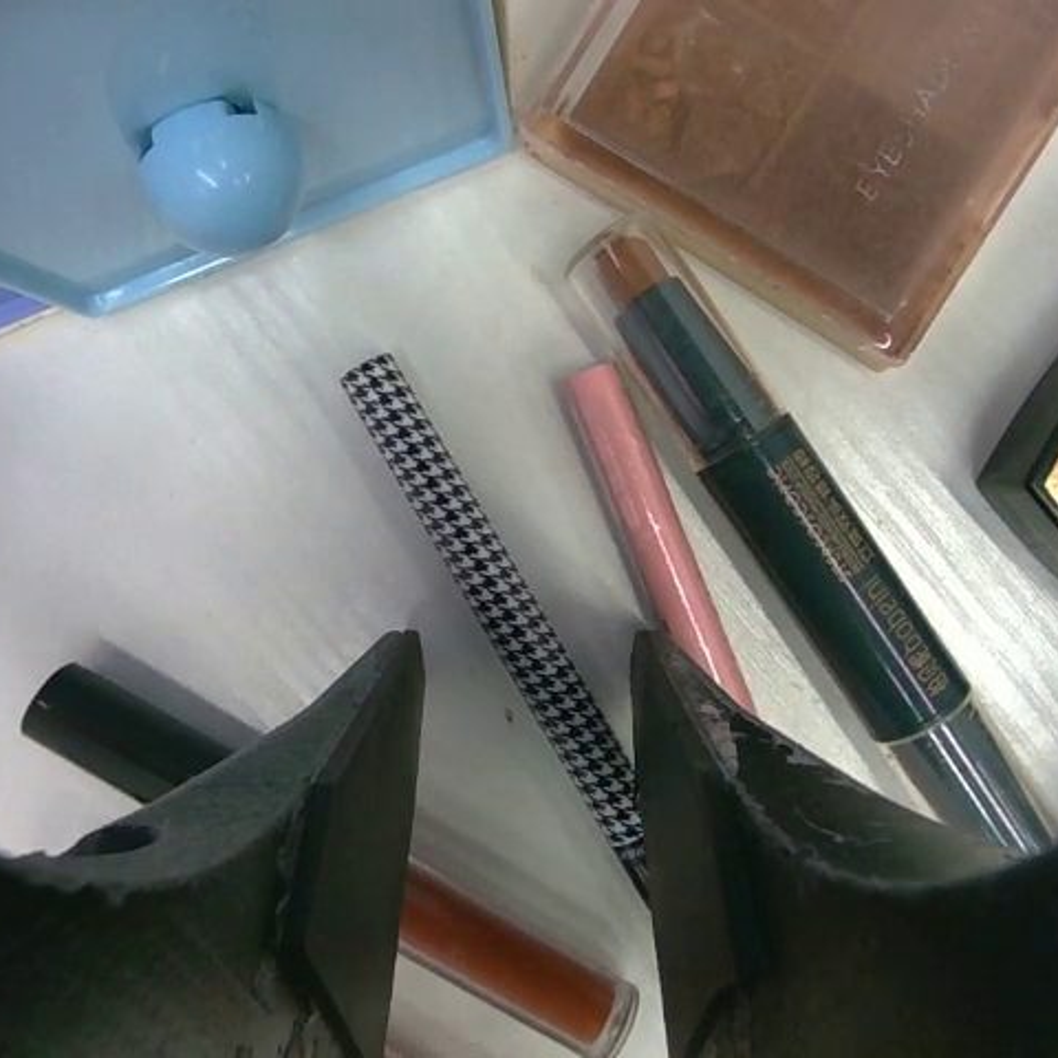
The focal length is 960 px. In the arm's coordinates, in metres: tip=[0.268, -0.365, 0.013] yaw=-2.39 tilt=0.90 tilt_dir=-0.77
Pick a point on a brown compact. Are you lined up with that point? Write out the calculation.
Brown compact: at (823, 133)
Going straight down, the gripper lands at: (525, 650)
Gap right in the image ≈ 0.046 m
Gap up in the image ≈ 0.079 m
Image right, in the arm's axes = (cos(yaw), sin(yaw)) = (cos(-2.39), sin(-2.39)) = (-0.731, -0.683)
Image up, in the arm's axes = (-sin(yaw), cos(yaw)) = (0.683, -0.731)
Move = gap right × image right + gap up × image up = 0.046 × (-0.731, -0.683) + 0.079 × (0.683, -0.731) = (0.020, -0.089) m
Target = tip + move = (0.268, -0.365) + (0.020, -0.089) = (0.288, -0.454) m
Length of the move = √(0.020² + (-0.089)²) = 0.091 m
Lined up (within 0.02 m)? 0.091 ≥ 0.02, so no
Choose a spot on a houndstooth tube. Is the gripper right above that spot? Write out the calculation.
Houndstooth tube: at (481, 563)
Going straight down, the gripper lands at: (525, 650)
Gap right in the image ≈ -0.007 m
Gap up in the image ≈ 0.015 m
Image right, in the arm's axes = (cos(yaw), sin(yaw)) = (cos(-2.39), sin(-2.39)) = (-0.731, -0.683)
Image up, in the arm's axes = (-sin(yaw), cos(yaw)) = (0.683, -0.731)
Move = gap right × image right + gap up × image up = -0.007 × (-0.731, -0.683) + 0.015 × (0.683, -0.731) = (0.015, -0.006) m
Target = tip + move = (0.268, -0.365) + (0.015, -0.006) = (0.283, -0.371) m
Length of the move = √(0.015² + (-0.006)²) = 0.016 m
Lined up (within 0.02 m)? 0.016 < 0.02, so yes
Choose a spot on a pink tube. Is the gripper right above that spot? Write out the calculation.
Pink tube: at (646, 519)
Going straight down, the gripper lands at: (525, 650)
Gap right in the image ≈ 0.019 m
Gap up in the image ≈ 0.020 m
Image right, in the arm's axes = (cos(yaw), sin(yaw)) = (cos(-2.39), sin(-2.39)) = (-0.731, -0.683)
Image up, in the arm's axes = (-sin(yaw), cos(yaw)) = (0.683, -0.731)
Move = gap right × image right + gap up × image up = 0.019 × (-0.731, -0.683) + 0.020 × (0.683, -0.731) = (0.000, -0.028) m
Target = tip + move = (0.268, -0.365) + (0.000, -0.028) = (0.268, -0.393) m
Length of the move = √(0.000² + (-0.028)²) = 0.028 m
Lined up (within 0.02 m)? 0.028 ≥ 0.02, so no
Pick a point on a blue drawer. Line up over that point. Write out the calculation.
Blue drawer: at (27, 133)
Going straight down, the gripper lands at: (525, 650)
Gap right in the image ≈ -0.049 m
Gap up in the image ≈ 0.061 m
Image right, in the arm's axes = (cos(yaw), sin(yaw)) = (cos(-2.39), sin(-2.39)) = (-0.731, -0.683)
Image up, in the arm's axes = (-sin(yaw), cos(yaw)) = (0.683, -0.731)
Move = gap right × image right + gap up × image up = -0.049 × (-0.731, -0.683) + 0.061 × (0.683, -0.731) = (0.077, -0.011) m
Target = tip + move = (0.268, -0.365) + (0.077, -0.011) = (0.345, -0.376) m
Length of the move = √(0.077² + (-0.011)²) = 0.078 m
Lined up before moving (within 0.02 m)? 0.078 ≥ 0.02, so no
